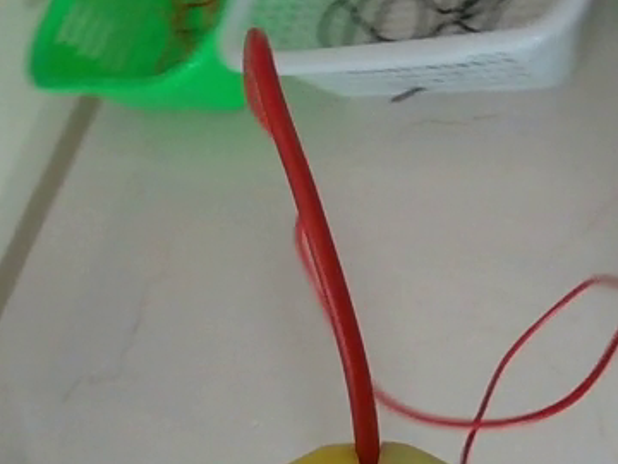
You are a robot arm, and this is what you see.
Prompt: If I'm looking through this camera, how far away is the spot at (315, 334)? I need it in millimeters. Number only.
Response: 479

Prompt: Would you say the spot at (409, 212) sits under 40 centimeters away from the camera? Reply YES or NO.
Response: NO

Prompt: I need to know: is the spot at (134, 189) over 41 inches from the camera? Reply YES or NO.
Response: NO

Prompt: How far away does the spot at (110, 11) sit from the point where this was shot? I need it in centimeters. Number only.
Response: 72.0

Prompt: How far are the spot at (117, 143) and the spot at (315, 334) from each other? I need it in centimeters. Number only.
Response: 34.5

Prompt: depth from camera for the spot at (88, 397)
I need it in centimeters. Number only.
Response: 58.8

